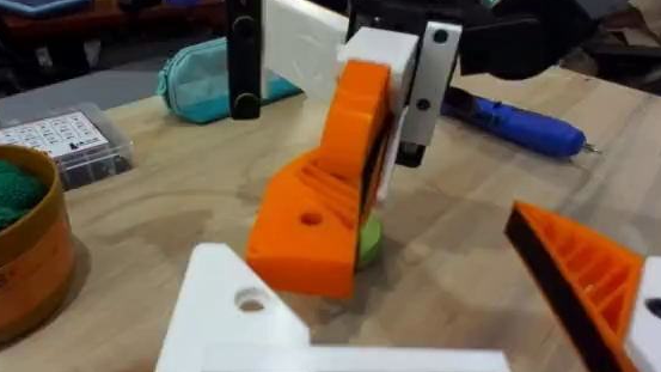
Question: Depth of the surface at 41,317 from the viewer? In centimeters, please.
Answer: 30.5 centimeters, roughly.

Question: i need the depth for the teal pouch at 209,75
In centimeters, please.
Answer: Close to 57.6 centimeters.

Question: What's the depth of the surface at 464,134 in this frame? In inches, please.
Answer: About 23.8 inches.

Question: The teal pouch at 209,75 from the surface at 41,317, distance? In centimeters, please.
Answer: Straight line: 36.7 centimeters.

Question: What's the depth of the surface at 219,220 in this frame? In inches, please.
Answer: It's roughly 16.7 inches from the lens.

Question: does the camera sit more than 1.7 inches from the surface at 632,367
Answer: yes

